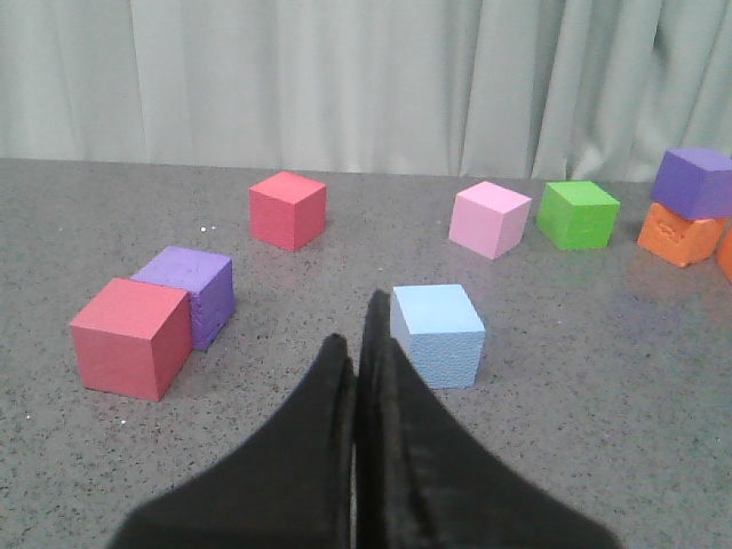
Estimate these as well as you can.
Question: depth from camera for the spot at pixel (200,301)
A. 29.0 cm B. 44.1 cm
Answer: B. 44.1 cm

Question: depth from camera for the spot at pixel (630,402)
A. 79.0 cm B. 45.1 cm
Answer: B. 45.1 cm

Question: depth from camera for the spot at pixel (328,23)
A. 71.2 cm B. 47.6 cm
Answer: A. 71.2 cm

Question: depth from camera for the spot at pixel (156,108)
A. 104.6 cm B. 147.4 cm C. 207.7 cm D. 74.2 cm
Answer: D. 74.2 cm

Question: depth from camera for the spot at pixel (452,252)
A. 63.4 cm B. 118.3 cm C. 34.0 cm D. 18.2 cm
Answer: A. 63.4 cm

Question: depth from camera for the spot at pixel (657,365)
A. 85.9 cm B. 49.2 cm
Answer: B. 49.2 cm

